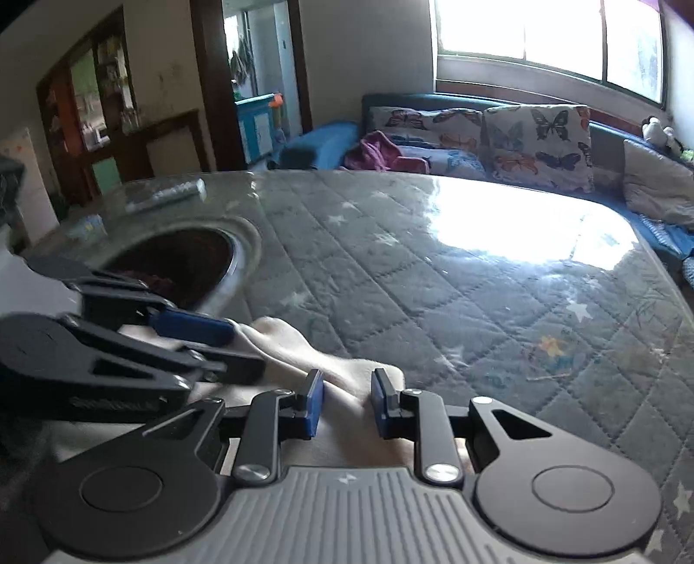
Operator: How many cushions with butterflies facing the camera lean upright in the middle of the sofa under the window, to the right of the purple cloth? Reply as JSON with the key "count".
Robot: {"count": 2}
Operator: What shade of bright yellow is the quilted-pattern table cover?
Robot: It's grey, not yellow.
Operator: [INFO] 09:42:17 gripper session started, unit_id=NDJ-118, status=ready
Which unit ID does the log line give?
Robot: NDJ-118
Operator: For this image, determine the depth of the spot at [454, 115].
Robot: 55.5 inches
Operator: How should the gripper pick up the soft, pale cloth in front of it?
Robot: Pinch a raised fold gently.
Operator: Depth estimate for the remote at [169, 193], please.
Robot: 19.7 inches
